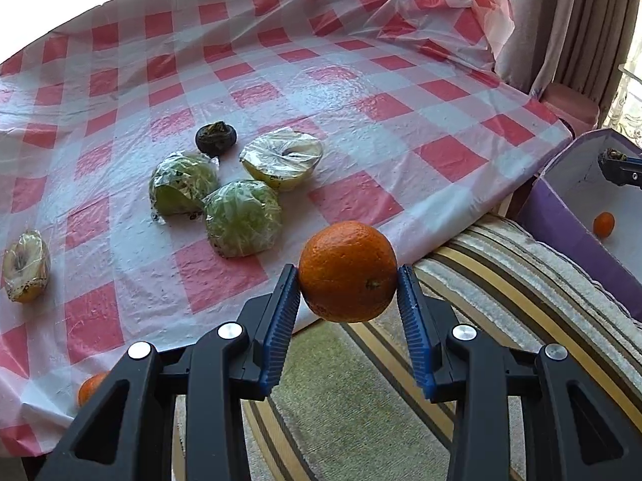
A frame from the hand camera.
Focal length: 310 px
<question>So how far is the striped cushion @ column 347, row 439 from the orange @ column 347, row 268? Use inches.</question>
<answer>3.1 in</answer>
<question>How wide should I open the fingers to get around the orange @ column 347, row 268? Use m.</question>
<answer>0.037 m</answer>
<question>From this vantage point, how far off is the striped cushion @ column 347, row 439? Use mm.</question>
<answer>104 mm</answer>
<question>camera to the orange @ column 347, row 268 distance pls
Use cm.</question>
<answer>10.7 cm</answer>
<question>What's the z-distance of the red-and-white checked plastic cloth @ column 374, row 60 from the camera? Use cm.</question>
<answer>47.5 cm</answer>
